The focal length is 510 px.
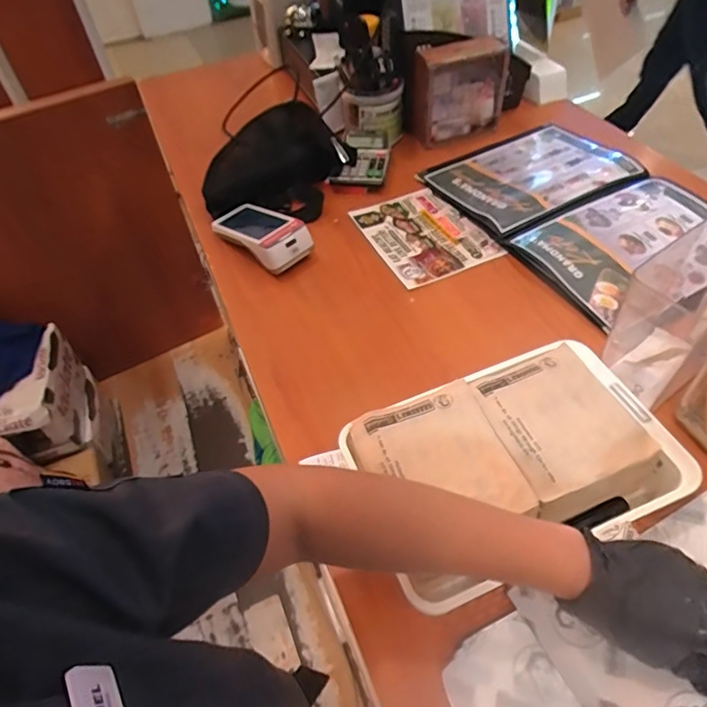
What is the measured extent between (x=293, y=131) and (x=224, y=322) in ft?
3.627

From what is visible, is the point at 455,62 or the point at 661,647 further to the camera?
the point at 455,62

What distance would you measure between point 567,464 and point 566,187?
534 millimetres

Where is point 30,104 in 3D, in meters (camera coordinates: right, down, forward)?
(-0.854, -0.659, 1.357)

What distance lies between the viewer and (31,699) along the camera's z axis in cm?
20.0

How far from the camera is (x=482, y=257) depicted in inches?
29.92

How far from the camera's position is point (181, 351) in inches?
72.35

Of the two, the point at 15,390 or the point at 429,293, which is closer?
the point at 429,293

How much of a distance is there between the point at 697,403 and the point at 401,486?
37.6 cm

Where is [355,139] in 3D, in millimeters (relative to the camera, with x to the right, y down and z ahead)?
(3, -388, 932)

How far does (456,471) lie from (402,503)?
0.130 m

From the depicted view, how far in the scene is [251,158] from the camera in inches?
32.71

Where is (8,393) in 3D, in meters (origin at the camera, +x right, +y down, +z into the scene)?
(-0.840, 0.099, 1.249)

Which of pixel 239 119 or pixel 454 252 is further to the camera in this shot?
pixel 239 119

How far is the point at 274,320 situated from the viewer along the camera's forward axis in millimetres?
743

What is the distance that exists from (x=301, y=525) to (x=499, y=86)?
35.52 inches

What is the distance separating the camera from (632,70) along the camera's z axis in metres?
2.344

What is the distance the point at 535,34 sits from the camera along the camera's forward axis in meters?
1.094

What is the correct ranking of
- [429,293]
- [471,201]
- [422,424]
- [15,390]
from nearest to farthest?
[422,424] < [429,293] < [471,201] < [15,390]

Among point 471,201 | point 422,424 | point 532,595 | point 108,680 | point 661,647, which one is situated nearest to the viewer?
point 108,680

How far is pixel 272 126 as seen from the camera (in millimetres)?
833

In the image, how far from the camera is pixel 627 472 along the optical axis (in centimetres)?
47.1

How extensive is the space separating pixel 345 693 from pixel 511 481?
0.971 meters
